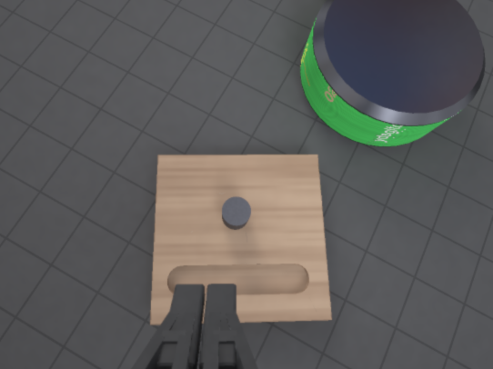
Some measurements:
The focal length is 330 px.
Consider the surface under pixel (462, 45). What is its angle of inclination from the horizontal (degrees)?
0
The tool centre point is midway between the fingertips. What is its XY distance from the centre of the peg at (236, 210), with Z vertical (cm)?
3
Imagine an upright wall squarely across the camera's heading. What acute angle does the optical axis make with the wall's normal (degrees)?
75
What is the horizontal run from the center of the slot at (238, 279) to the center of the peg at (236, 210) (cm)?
3
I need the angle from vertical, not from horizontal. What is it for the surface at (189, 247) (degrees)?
90
